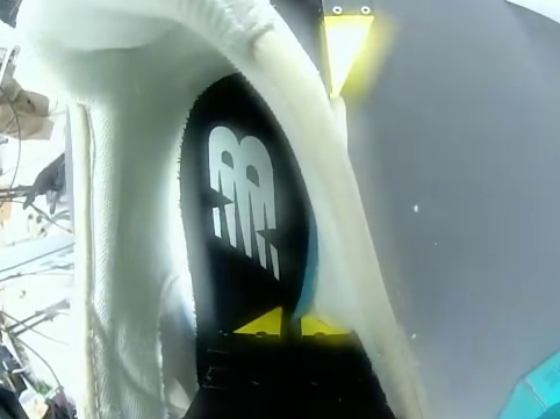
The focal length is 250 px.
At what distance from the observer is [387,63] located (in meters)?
0.108

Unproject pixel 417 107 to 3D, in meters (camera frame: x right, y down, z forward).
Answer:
(0.072, -0.056, 0.108)

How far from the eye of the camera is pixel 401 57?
0.106m

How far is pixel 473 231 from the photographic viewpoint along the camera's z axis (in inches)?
4.26

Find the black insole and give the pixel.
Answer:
(243, 204)

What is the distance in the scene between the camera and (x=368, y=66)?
110 mm

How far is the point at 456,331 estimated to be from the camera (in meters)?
0.114

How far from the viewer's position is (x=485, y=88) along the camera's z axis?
97 millimetres

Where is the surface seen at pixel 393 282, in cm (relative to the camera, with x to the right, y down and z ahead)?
(6.2, 4.0, 12.0)

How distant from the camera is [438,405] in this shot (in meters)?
0.121

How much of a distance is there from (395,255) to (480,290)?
0.070 m

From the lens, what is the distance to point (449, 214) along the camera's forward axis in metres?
0.110

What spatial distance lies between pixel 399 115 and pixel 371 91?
1.9cm

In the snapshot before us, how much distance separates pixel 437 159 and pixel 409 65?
0.056 m
